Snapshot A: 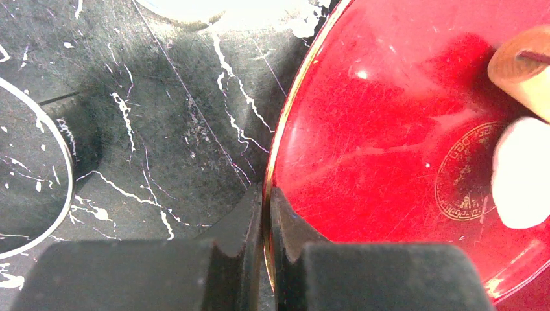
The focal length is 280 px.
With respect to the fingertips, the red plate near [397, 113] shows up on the right side of the frame.
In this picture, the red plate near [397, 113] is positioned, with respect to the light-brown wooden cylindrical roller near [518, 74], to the left.
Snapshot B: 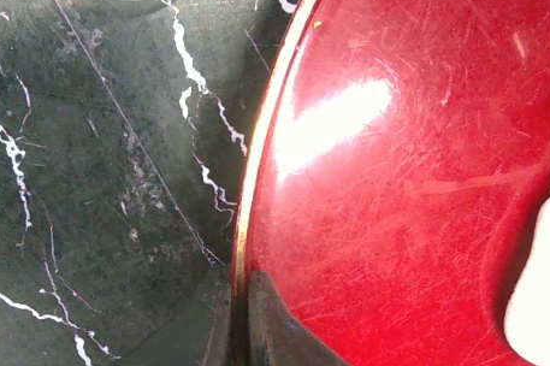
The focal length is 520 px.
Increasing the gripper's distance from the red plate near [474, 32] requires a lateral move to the left.
